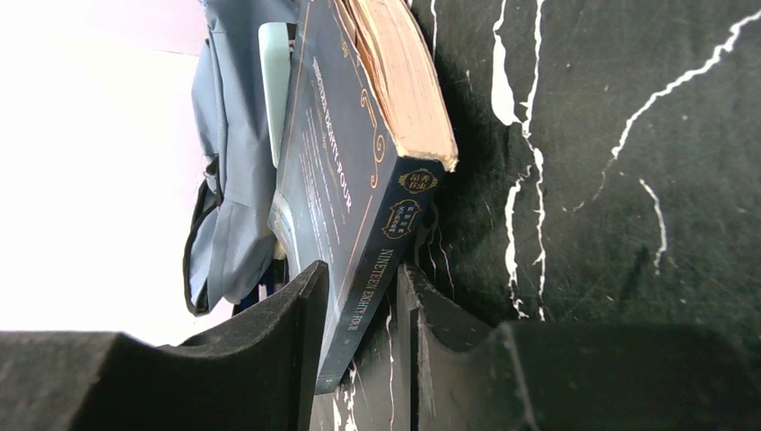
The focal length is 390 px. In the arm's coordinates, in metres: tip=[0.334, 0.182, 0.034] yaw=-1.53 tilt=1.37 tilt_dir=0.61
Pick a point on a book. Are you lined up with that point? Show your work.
Book: at (368, 147)
Spot straight below the gripper: (360, 265)
Offset right in the picture ≈ 0.026 m
Offset up in the picture ≈ 0.039 m
Picture right, in the arm's axes = (cos(yaw), sin(yaw)) = (cos(-1.53), sin(-1.53)) = (0.041, -0.999)
Picture up, in the arm's axes = (-sin(yaw), cos(yaw)) = (0.999, 0.041)
Move = offset right · picture right + offset up · picture up = 0.026 · (0.041, -0.999) + 0.039 · (0.999, 0.041) = (0.040, -0.024) m
Target = tip + move = (0.334, 0.182) + (0.040, -0.024) = (0.374, 0.158) m
Distance to move = √(0.040² + (-0.024)²) = 0.047 m
Lined up (within 0.02 m)? 0.047 ≥ 0.02, so no
